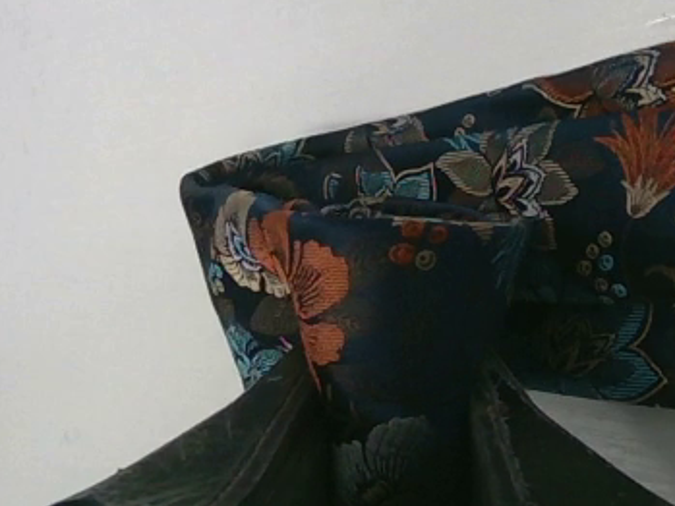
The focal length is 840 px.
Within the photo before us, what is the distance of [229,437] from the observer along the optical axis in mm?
99

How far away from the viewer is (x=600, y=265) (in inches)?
5.39

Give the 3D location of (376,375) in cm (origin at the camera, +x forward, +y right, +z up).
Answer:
(11.2, 0.6, -1.6)

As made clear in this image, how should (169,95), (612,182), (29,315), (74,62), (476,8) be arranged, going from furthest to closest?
(29,315)
(74,62)
(169,95)
(476,8)
(612,182)

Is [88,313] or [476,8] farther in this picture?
[88,313]

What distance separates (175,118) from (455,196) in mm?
118

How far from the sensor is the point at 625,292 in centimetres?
13.5

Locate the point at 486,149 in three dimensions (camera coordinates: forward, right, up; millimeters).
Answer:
(157, 28, 19)

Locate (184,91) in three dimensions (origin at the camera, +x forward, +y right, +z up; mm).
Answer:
(246, -43, 46)

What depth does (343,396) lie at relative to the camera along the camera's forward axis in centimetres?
11.5

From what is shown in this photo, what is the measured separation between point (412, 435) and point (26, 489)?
0.890ft

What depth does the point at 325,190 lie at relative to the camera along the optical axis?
0.594 ft

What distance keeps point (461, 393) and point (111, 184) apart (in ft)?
0.63

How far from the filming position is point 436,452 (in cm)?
11.5

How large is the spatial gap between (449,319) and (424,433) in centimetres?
1.6

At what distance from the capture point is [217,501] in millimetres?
79

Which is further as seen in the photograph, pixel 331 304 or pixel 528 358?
pixel 528 358

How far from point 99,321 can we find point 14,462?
0.10 metres

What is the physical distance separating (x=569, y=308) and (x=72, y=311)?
0.21 metres

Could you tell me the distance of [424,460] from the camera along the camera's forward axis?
0.12 metres

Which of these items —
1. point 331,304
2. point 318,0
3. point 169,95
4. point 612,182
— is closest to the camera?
point 331,304

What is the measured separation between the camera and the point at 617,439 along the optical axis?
5.97 inches

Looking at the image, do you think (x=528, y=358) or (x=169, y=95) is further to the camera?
(x=169, y=95)
